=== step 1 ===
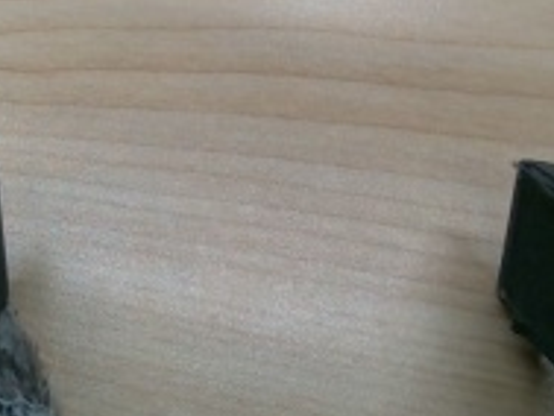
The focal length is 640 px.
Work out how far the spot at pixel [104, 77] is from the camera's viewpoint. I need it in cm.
12.8 centimetres

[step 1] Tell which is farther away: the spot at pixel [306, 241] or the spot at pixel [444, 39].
the spot at pixel [444, 39]

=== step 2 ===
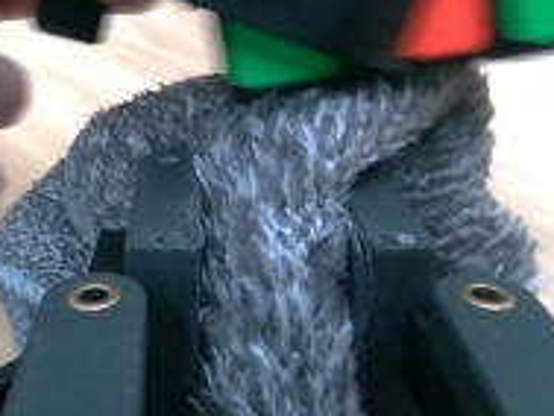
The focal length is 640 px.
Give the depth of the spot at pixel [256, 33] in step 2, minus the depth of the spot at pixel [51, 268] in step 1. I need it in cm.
-2.2 centimetres

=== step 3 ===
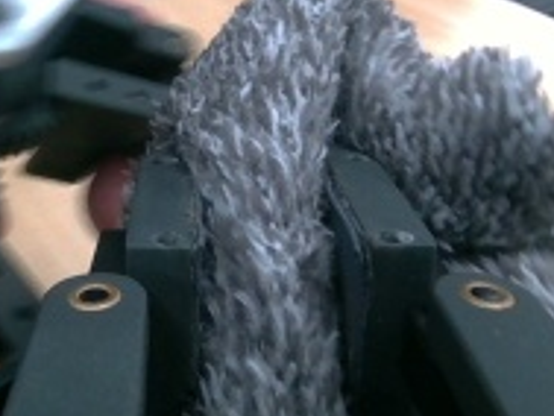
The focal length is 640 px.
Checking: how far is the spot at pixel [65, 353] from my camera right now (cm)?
6.2 centimetres

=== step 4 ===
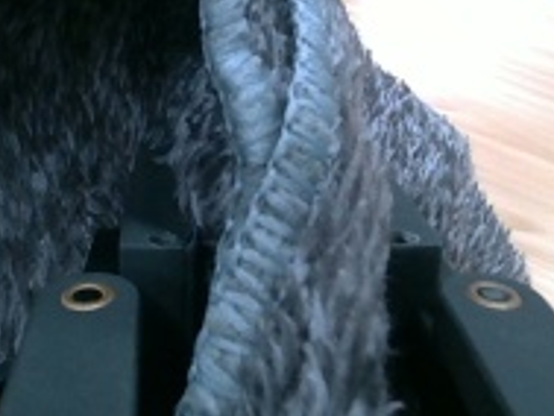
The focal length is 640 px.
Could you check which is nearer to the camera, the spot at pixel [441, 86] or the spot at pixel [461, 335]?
the spot at pixel [461, 335]

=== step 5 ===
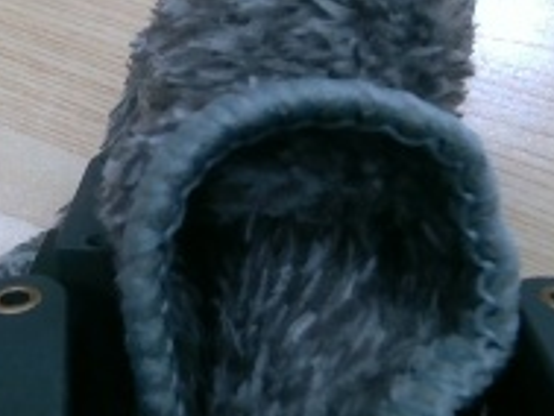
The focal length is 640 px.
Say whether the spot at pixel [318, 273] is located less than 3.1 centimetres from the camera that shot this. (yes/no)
no

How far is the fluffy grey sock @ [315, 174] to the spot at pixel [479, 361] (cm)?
2.6 centimetres

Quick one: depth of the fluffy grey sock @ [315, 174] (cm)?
7.3 centimetres

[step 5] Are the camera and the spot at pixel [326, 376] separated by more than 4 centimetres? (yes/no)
yes

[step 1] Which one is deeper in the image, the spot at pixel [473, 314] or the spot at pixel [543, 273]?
the spot at pixel [473, 314]

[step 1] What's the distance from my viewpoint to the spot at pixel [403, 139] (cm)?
13.1 centimetres

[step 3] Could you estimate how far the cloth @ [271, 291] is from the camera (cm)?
8.1 centimetres

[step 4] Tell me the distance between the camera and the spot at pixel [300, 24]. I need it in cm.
7.5 centimetres

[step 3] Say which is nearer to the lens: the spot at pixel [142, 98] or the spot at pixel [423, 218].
the spot at pixel [423, 218]

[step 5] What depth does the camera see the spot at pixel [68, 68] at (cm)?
14.8 centimetres

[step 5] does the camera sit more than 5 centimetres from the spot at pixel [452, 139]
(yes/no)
yes

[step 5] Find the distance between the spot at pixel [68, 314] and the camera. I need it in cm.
6.9 centimetres

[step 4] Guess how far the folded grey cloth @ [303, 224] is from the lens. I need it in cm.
6.6 centimetres

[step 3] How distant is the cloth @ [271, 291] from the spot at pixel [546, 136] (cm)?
4.8 centimetres

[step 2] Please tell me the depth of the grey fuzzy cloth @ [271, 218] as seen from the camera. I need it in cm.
8.2 centimetres

